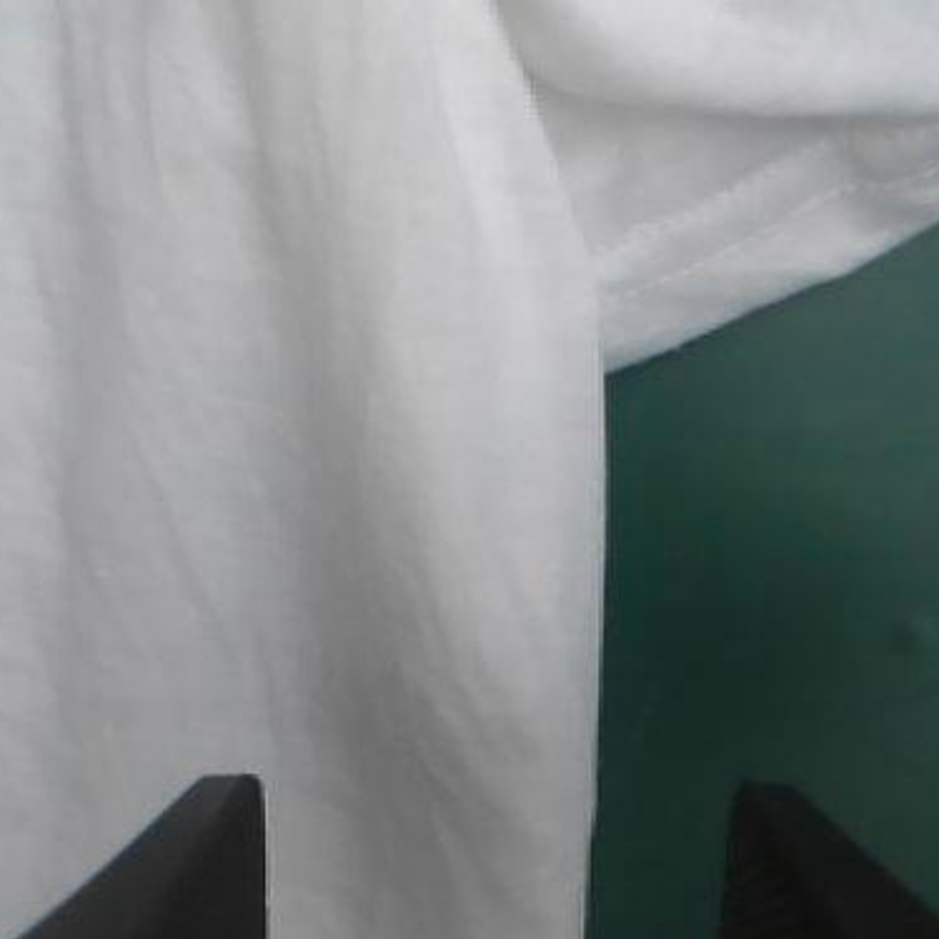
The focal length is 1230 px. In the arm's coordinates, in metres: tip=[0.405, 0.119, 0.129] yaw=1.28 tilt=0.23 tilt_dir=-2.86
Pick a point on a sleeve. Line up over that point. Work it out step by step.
Sleeve: pixel (747, 148)
Spot straight below the gripper: (526, 745)
Error right in the image ≈ 0.024 m
Error up in the image ≈ 0.075 m
Image right, in the arm's axes = (cos(yaw), sin(yaw)) = (cos(1.28), sin(1.28)) = (0.287, 0.958)
Image up, in the arm's axes = (-sin(yaw), cos(yaw)) = (-0.958, 0.287)
Move = error right · image right + error up · image up = 0.024 · (0.287, 0.958) + 0.075 · (-0.958, 0.287) = (-0.065, 0.045) m
New position = tip + move = (0.405, 0.119) + (-0.065, 0.045) = (0.340, 0.164) m
Distance to move = √((-0.065)² + 0.045²) = 0.079 m
Lined up before moving (within 0.02 m)? 0.079 ≥ 0.02, so no
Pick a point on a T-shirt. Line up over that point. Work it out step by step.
T-shirt: pixel (146, 349)
Spot straight below the gripper: (526, 745)
Error right in the image ≈ -0.052 m
Error up in the image ≈ 0.049 m
Image right, in the arm's axes = (cos(yaw), sin(yaw)) = (cos(1.28), sin(1.28)) = (0.287, 0.958)
Image up, in the arm's axes = (-sin(yaw), cos(yaw)) = (-0.958, 0.287)
Move = error right · image right + error up · image up = -0.052 · (0.287, 0.958) + 0.049 · (-0.958, 0.287) = (-0.062, -0.036) m
New position = tip + move = (0.405, 0.119) + (-0.062, -0.036) = (0.343, 0.083) m
Distance to move = √((-0.062)² + (-0.036)²) = 0.072 m
Lined up before moving (within 0.02 m)? 0.072 ≥ 0.02, so no
